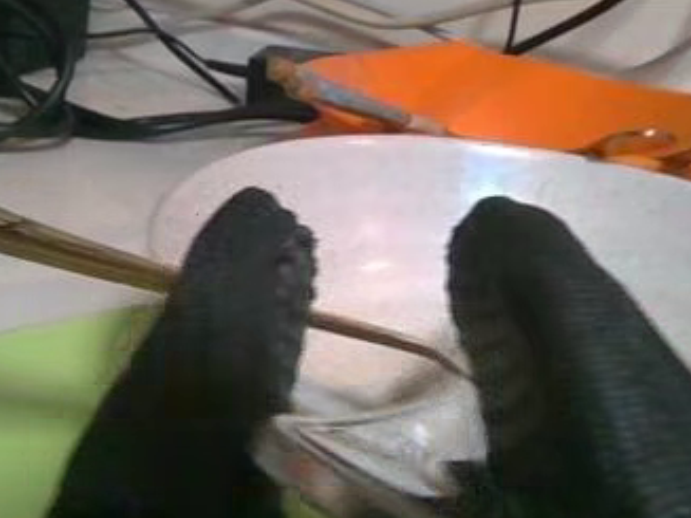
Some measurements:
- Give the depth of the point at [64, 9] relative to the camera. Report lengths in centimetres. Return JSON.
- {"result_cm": 56.7}
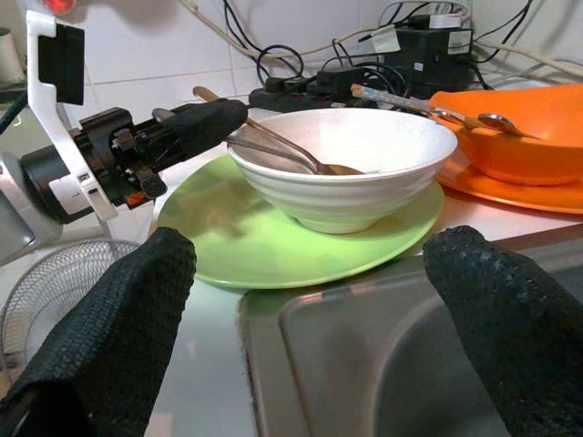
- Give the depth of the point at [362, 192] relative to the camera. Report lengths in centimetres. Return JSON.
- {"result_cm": 21.0}
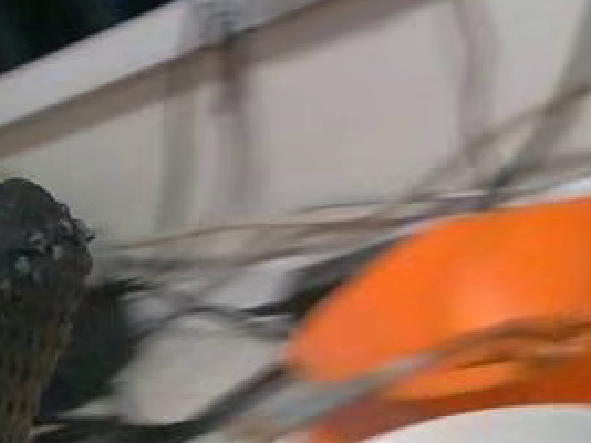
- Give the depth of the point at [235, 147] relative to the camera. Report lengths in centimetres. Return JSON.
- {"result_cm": 68.0}
